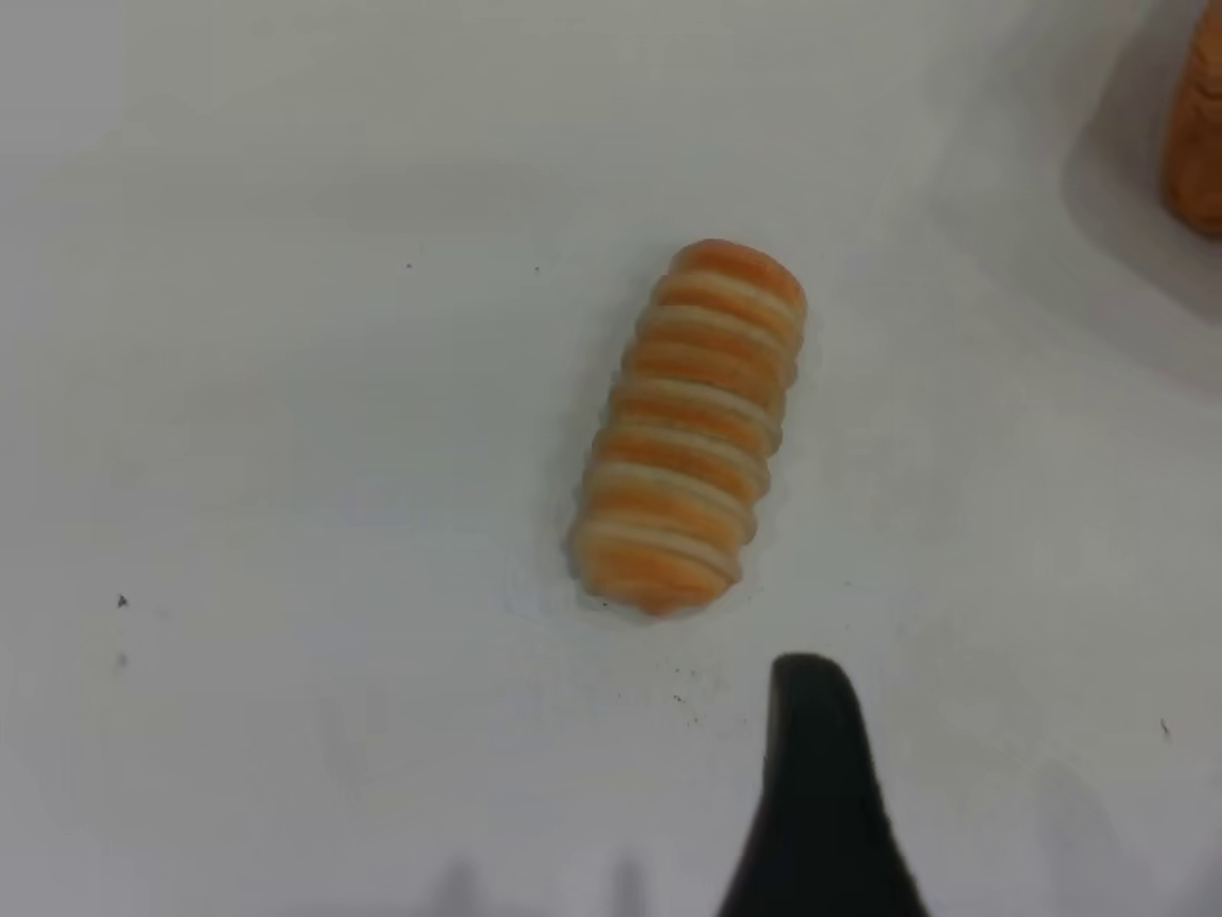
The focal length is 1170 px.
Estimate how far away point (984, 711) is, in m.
0.43
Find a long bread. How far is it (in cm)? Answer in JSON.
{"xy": [692, 423], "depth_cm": 40.9}
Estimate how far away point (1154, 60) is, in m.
0.55
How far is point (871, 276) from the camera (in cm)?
48.7
